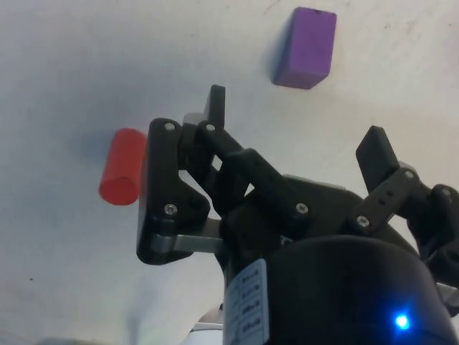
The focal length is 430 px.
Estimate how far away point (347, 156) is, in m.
0.38
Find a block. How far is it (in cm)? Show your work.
Location: (306, 47)
Edges: (284, 44), (332, 55)
Span in the image = √((332 − 284)² + (55 − 44)²) = 49 px
Real span ≈ 3.5 cm
Distance = focal length × real span / span in the image = 430 × 3.5 / 49 = 30.7 cm
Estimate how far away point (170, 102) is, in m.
0.34
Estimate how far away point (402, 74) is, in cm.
32.5
